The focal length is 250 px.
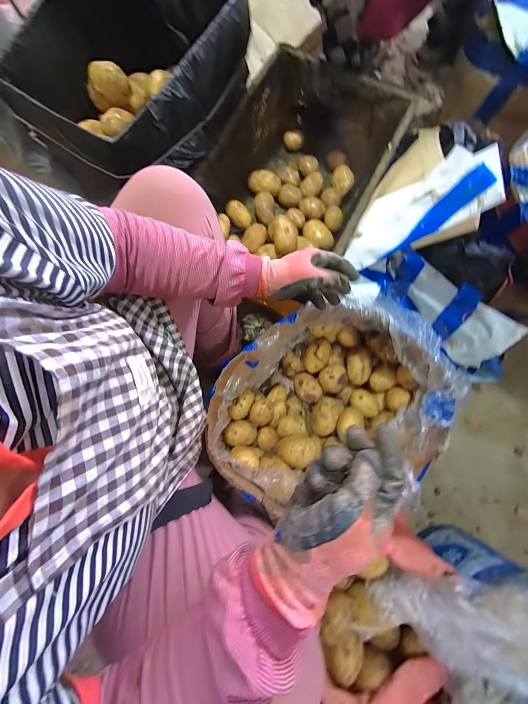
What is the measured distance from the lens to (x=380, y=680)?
44.8cm

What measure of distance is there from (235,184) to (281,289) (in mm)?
579

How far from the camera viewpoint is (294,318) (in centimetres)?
48.0

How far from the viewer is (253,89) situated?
655 mm

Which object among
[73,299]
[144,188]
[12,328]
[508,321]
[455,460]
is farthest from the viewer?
[455,460]

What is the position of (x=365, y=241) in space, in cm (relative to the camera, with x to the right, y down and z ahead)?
(21.3, -23.3, 53.0)

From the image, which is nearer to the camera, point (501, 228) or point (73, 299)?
point (73, 299)

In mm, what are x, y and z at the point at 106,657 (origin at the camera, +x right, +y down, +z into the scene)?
(-158, 306, 254)

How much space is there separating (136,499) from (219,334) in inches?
14.95

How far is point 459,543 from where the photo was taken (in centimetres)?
58.5

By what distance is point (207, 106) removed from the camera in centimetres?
54.9

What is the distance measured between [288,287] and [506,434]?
0.817 m

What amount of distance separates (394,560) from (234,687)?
1.277ft

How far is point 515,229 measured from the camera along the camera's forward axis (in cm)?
55.3

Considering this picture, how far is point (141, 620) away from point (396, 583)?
42.0cm

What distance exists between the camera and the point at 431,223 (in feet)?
1.609

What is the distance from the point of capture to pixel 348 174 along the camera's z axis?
0.796 meters

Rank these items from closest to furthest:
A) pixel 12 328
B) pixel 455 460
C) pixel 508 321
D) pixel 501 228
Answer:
pixel 12 328 < pixel 508 321 < pixel 501 228 < pixel 455 460

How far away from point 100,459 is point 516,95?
1238 mm

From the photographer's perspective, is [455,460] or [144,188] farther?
[455,460]

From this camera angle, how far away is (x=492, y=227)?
591 mm

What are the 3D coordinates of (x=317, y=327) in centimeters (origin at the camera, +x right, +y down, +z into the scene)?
(13.3, -6.3, 62.6)

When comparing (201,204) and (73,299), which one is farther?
(201,204)
